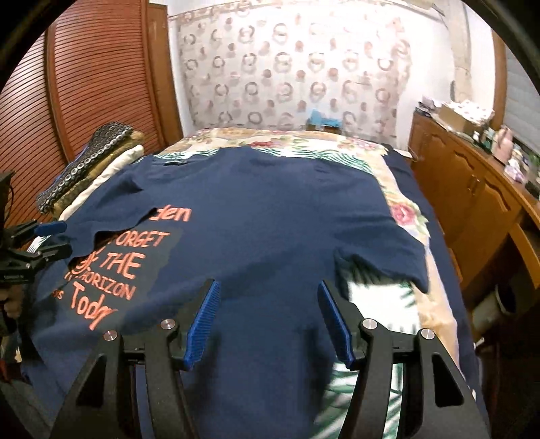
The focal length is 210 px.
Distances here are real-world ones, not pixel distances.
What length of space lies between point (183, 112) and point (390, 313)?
8.187 feet

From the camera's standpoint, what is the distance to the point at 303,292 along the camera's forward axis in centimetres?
16.7

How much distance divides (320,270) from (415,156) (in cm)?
189.6

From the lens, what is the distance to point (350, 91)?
4.738 ft

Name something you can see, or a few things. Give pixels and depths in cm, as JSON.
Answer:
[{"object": "navy T-shirt", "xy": [277, 216], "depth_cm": 23.0}, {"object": "sleeve", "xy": [388, 263], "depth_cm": 18.5}, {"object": "bed", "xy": [405, 216], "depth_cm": 61.9}]

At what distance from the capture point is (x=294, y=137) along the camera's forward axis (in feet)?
3.882

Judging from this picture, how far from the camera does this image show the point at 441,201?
1.055 metres

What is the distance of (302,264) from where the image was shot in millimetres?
186

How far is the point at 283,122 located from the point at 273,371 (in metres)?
2.029

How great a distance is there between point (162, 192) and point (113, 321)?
0.673 ft

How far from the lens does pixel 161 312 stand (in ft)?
0.486

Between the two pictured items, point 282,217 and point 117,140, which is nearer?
point 282,217

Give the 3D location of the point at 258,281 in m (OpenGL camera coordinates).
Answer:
(-0.010, -0.042, -0.174)

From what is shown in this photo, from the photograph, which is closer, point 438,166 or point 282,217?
point 282,217

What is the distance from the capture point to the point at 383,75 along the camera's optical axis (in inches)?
48.27

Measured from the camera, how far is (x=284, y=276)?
6.99 inches

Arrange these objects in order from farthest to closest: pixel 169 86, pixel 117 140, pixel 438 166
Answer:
pixel 169 86 → pixel 438 166 → pixel 117 140

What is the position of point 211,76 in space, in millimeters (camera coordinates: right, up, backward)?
(-576, 1513, -1615)
